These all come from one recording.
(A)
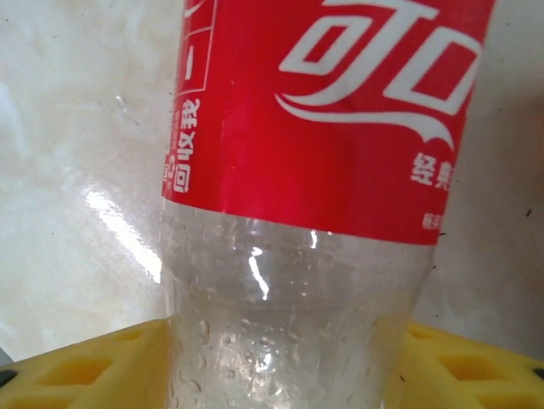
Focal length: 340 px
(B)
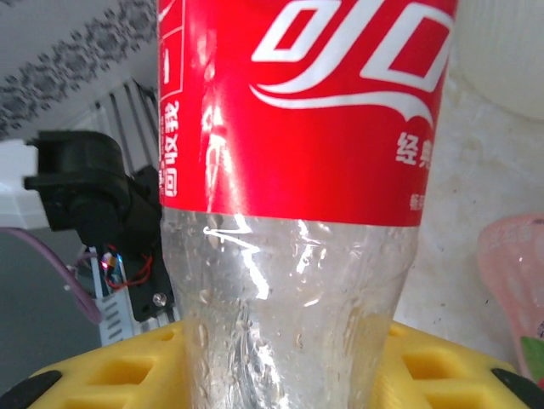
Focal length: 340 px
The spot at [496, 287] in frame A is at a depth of 118 mm.
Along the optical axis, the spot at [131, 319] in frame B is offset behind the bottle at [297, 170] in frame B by 301 mm.
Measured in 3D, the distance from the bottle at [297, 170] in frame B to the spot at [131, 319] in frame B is 361 mm.
